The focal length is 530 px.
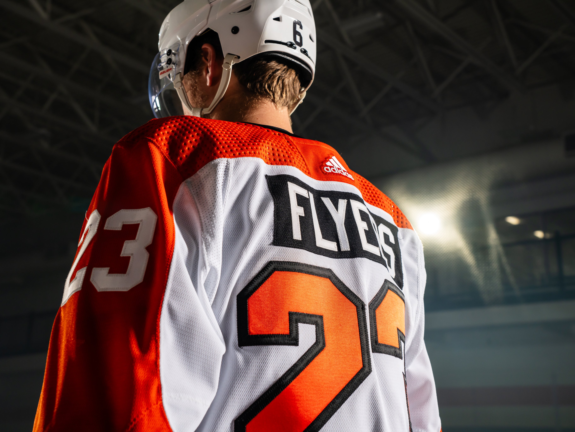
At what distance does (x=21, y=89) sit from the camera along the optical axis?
23.7 ft

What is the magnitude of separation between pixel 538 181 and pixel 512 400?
271 cm

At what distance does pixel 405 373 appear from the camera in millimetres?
917

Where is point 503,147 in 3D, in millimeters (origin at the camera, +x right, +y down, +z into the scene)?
(2852, -903, 7089)

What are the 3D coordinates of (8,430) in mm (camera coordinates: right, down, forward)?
(-4627, 3554, 8841)

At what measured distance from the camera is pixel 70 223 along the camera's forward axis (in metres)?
10.6

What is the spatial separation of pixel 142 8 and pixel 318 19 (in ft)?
6.15

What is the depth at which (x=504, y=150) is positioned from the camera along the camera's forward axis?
23.1ft

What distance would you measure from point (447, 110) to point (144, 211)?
7.60 m

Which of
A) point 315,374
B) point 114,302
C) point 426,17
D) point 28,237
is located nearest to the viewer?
point 114,302

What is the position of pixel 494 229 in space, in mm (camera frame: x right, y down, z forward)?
(2771, 186, 7186)

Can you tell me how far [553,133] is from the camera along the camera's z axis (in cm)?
670

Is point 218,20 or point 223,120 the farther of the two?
point 218,20

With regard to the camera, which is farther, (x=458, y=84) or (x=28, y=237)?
(x=28, y=237)

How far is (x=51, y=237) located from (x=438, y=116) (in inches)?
306

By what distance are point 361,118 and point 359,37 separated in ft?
5.03

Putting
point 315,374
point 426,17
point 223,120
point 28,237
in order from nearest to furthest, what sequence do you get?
1. point 315,374
2. point 223,120
3. point 426,17
4. point 28,237

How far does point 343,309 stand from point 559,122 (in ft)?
23.3

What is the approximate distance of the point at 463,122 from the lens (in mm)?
7531

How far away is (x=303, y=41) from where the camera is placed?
1021mm

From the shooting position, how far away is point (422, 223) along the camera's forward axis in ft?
24.9

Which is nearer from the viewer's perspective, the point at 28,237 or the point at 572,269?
the point at 572,269

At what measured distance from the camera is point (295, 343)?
0.66 metres
